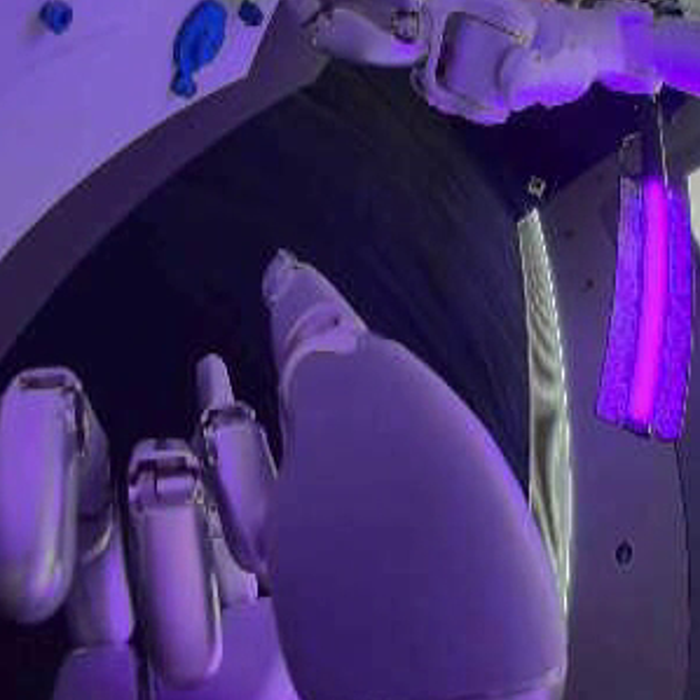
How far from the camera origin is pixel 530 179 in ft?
8.210

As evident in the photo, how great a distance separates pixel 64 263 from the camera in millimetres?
239

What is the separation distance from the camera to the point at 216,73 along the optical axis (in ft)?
0.992

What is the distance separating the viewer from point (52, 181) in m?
0.164

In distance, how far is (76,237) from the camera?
0.241 metres

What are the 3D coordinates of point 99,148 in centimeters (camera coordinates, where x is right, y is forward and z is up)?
(-20.3, 20.0, 14.8)

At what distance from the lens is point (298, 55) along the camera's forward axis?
1.648 feet

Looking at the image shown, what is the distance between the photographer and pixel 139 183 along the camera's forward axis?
0.308m

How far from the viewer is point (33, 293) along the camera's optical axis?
20.8cm

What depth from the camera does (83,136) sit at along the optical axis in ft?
0.563
